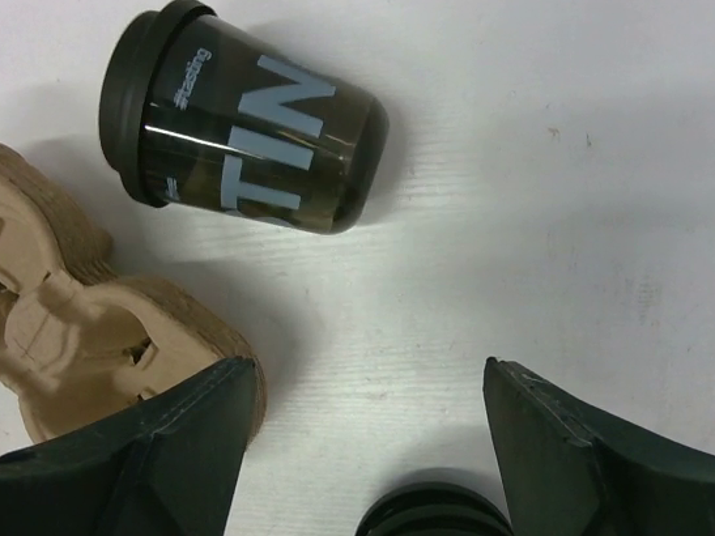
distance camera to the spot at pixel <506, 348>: 26.6 cm.
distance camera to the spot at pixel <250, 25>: 26.3 cm.
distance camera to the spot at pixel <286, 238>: 27.9 cm.
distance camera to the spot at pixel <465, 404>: 27.6 cm.
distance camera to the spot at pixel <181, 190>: 20.9 cm.
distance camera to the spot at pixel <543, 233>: 25.2 cm.
